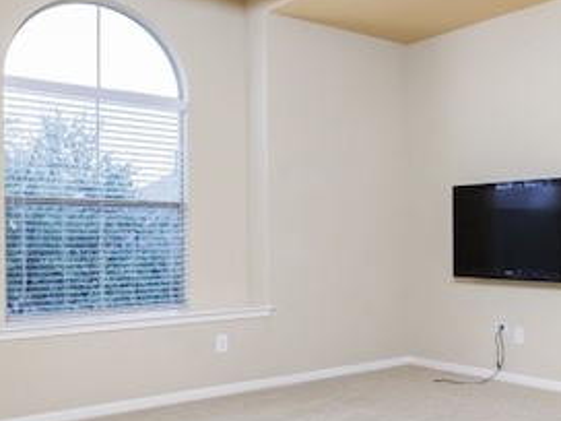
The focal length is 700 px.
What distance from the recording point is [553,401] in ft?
14.0

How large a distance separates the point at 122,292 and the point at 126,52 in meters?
1.59

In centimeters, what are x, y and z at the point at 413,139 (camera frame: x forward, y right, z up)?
(586, 113, 60)

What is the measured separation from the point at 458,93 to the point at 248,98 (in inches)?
63.9

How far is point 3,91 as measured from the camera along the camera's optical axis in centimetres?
451

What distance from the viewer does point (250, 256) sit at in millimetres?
5389

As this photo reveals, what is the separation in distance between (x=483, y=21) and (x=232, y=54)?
6.24 ft

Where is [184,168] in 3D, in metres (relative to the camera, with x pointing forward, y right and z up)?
(5.19, -0.64, 0.29)

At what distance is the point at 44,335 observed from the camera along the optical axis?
4.34 metres

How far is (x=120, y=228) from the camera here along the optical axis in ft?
16.1

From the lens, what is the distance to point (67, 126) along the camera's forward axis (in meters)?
4.75

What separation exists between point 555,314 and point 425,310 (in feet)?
4.22

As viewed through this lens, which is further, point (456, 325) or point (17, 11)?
point (456, 325)

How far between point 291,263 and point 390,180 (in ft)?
3.86

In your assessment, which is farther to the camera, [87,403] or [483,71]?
[483,71]

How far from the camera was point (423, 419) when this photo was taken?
399cm

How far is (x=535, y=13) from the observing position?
483 centimetres

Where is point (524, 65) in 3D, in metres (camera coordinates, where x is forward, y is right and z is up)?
(4.91, 1.76, 1.05)

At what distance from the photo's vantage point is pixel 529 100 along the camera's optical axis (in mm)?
4863

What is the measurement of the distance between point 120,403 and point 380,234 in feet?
7.83

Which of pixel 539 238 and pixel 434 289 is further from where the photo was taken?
pixel 434 289
